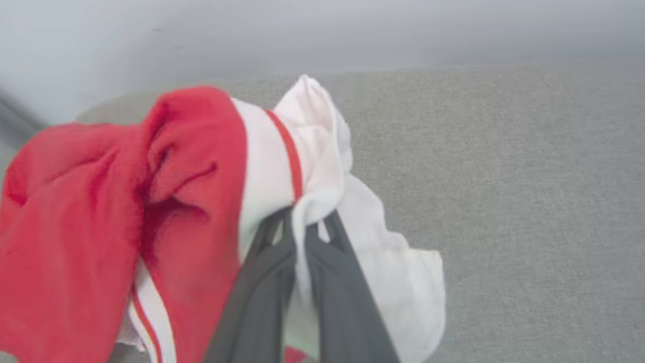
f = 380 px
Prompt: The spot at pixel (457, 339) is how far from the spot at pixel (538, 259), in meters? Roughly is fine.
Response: 0.09 meters

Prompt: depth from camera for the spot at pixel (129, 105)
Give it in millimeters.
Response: 365 millimeters

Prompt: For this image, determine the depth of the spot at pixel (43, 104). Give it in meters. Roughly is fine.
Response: 0.57 meters

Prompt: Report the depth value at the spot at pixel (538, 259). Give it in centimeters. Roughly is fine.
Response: 28 centimeters

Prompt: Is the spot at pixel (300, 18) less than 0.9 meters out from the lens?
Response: yes

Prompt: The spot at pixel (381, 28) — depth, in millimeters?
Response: 485 millimeters

